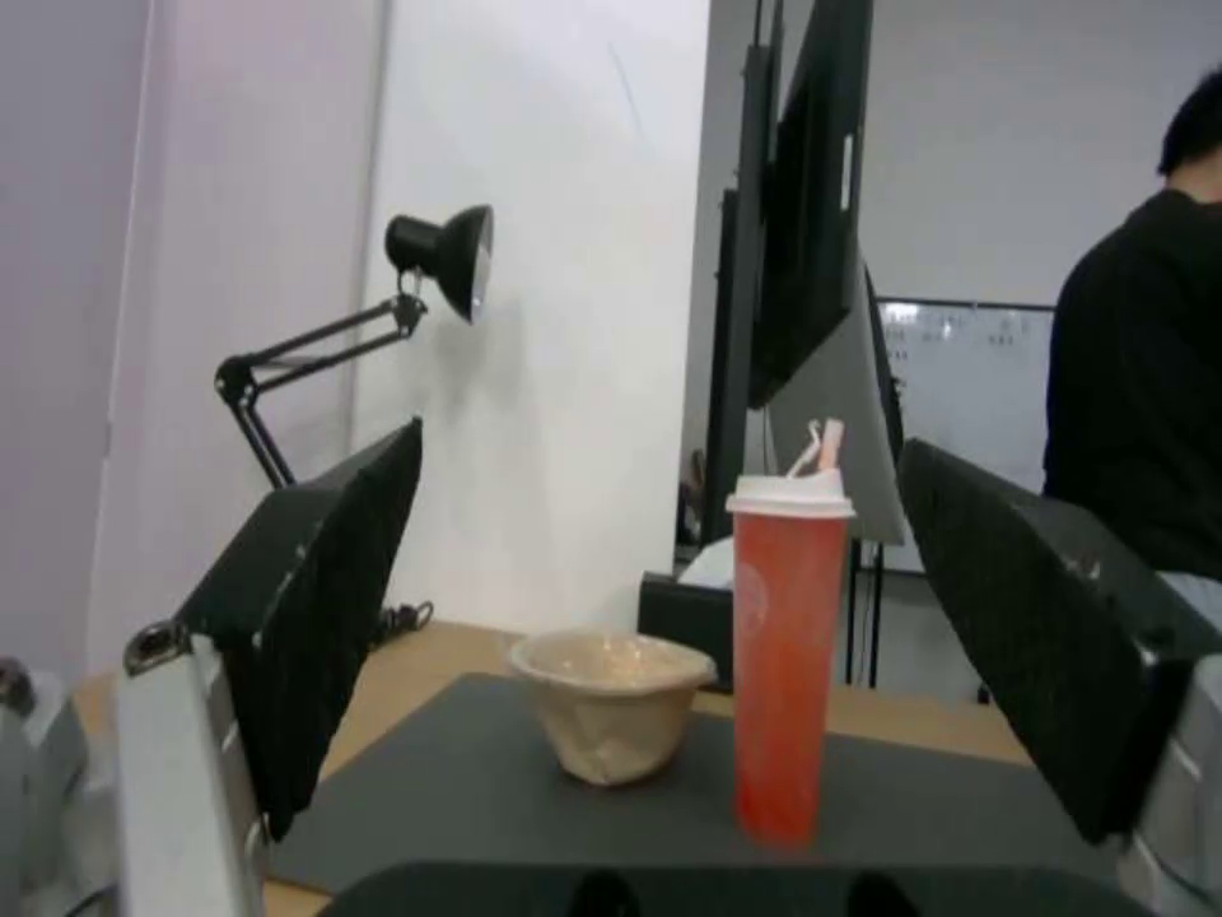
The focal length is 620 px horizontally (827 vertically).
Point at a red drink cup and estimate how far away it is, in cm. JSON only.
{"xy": [786, 655], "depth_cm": 42.3}
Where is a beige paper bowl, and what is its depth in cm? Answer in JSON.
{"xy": [614, 701], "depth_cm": 45.2}
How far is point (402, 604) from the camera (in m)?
0.89
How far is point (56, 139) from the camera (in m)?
0.90
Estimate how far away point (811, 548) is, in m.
0.42
